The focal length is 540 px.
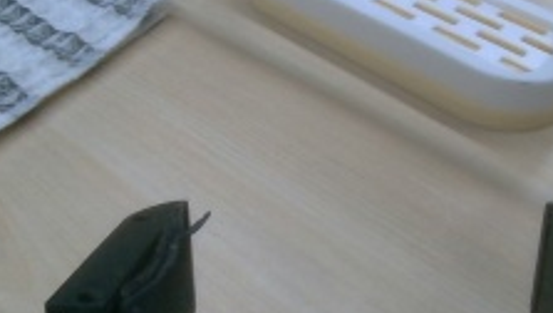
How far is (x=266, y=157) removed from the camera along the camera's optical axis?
7.89 inches

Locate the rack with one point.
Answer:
(410, 18)

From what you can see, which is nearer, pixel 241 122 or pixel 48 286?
pixel 48 286

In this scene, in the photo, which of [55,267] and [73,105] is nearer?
[55,267]

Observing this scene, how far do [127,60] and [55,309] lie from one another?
18.9 centimetres

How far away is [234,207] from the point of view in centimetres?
18.7

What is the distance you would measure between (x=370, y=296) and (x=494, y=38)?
12.4cm

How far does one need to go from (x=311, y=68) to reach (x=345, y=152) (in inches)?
1.93

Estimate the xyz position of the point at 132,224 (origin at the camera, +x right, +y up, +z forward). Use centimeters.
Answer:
(-2.3, -1.1, 8.8)

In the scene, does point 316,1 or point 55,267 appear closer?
point 55,267

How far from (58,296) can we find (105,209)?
0.417 ft

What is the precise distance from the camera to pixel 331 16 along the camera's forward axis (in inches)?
8.91

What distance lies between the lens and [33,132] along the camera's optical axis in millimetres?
216

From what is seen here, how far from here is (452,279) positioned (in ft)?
0.534

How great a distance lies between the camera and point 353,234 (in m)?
0.176

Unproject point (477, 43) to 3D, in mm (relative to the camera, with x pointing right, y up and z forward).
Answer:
(81, 45, 216)

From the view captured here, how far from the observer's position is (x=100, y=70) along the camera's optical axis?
23.8cm

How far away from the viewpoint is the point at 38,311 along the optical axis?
166mm
